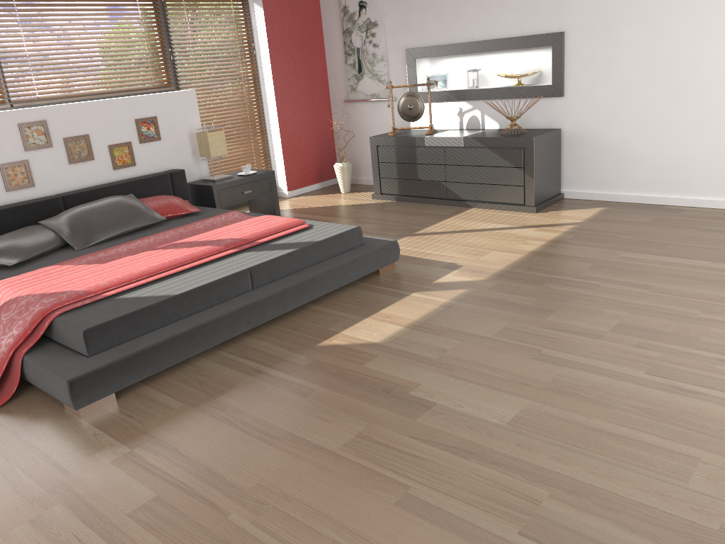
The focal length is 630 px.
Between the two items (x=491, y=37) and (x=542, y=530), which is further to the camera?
(x=491, y=37)

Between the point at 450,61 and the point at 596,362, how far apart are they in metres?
4.23

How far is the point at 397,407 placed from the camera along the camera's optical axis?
2.46m

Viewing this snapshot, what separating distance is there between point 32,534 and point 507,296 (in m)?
2.46

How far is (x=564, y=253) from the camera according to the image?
4052mm

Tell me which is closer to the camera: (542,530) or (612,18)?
(542,530)

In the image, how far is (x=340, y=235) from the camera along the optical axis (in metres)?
3.86

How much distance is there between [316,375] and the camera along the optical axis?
2.78m

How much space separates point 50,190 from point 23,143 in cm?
38

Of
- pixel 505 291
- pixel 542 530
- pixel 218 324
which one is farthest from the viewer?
pixel 505 291

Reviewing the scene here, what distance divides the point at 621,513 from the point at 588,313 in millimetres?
1472

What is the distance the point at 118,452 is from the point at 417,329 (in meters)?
1.49

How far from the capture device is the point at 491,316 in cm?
321

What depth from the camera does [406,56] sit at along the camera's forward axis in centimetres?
611

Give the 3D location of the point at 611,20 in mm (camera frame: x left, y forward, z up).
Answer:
(-1912, 4825, 1934)

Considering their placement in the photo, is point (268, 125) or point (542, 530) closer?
point (542, 530)

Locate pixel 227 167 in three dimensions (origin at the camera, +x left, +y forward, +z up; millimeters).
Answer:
(1346, 6265, 1042)

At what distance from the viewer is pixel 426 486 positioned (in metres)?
1.99

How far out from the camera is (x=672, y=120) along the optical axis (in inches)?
187

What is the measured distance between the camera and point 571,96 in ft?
17.1

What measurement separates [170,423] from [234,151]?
13.9 feet

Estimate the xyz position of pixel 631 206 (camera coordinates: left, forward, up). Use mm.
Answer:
(-2151, 5013, 523)

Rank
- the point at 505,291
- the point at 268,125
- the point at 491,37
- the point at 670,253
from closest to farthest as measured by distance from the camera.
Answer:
the point at 505,291 < the point at 670,253 < the point at 491,37 < the point at 268,125
